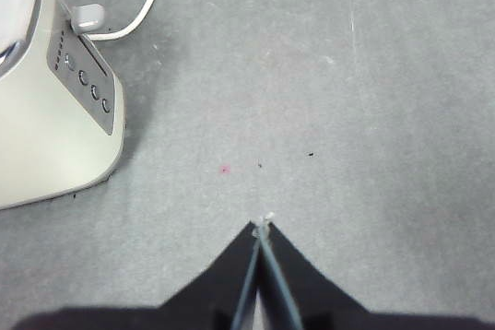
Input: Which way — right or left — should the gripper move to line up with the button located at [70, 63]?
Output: Left
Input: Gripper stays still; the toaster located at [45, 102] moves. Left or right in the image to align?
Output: Right
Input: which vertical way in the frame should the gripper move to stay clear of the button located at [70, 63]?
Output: Down
